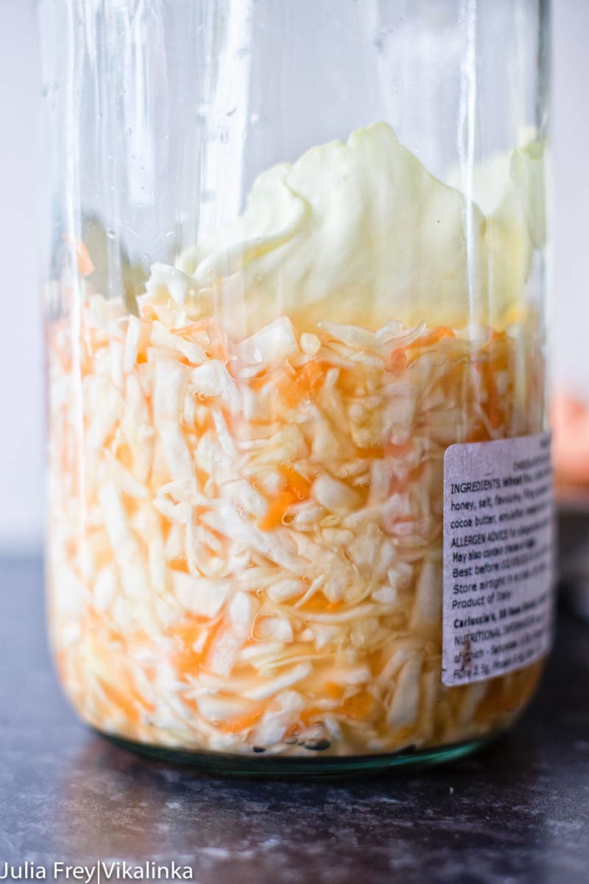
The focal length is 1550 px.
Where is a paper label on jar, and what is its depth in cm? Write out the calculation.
Location: (496, 557)
Opposite edges: (487, 677), (505, 440)
Size in the image = √((505 - 487)² + (677 - 440)²) = 238 px
True size ≈ 4.7 cm
Distance = focal length × true size / size in the image = 1550 × 4.7 / 238 = 30.6 cm
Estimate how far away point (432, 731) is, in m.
0.300
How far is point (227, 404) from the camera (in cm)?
29.0
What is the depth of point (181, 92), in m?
0.298
